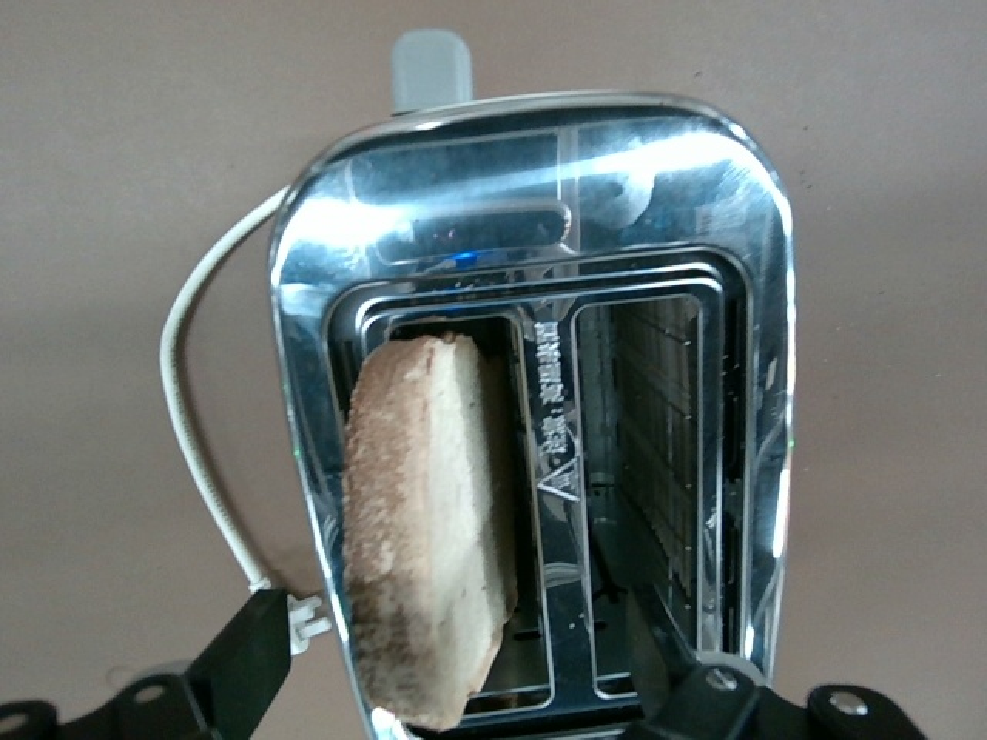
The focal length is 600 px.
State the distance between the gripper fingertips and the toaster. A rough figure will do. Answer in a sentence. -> I'd put it at 107mm.
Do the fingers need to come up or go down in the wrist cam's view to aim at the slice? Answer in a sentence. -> It's up.
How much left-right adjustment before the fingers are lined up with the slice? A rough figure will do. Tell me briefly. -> From here, 6mm to the left.
